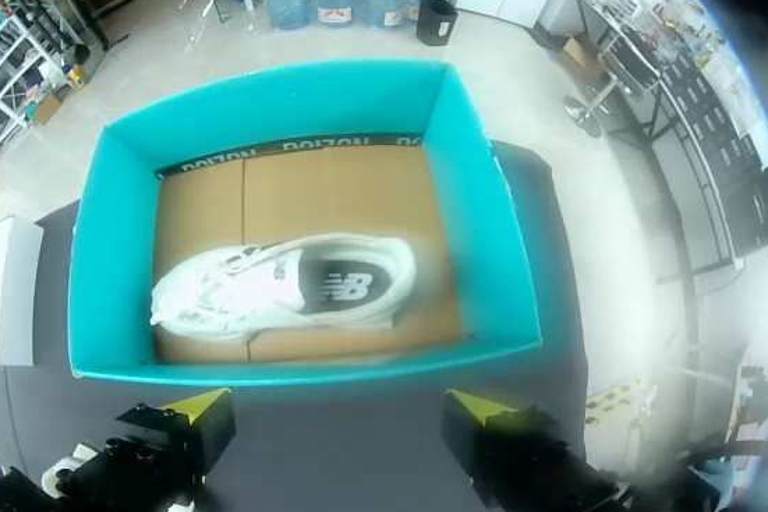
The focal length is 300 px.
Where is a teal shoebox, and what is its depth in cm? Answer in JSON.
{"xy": [414, 102], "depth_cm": 28.3}
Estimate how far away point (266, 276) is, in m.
0.24
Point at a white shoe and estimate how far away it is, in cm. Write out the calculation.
Location: (229, 295)
Endpoints: (277, 244), (287, 327)
Span in the image = √((287 − 277)² + (327 − 244)²) = 84 px
Physical span ≈ 7.1 cm
Distance from the camera = focal length × physical span ÷ span in the image = 300 × 7.1 ÷ 84 = 25.4 cm
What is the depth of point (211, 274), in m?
0.26
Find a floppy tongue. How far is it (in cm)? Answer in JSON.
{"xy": [272, 281], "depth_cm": 23.5}
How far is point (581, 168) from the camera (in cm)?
119.8
